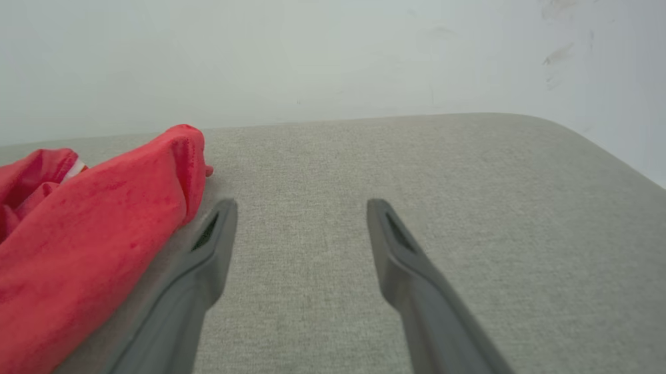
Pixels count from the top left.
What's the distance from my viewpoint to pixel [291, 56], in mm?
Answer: Estimated at 527 mm.
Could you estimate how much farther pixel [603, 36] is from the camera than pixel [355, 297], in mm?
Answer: 375 mm.
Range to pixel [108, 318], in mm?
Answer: It's about 172 mm away.
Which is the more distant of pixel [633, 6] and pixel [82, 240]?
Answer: It would be pixel [633, 6].
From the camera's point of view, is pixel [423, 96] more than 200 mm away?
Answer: yes
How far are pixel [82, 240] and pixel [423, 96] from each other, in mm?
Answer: About 553 mm apart.
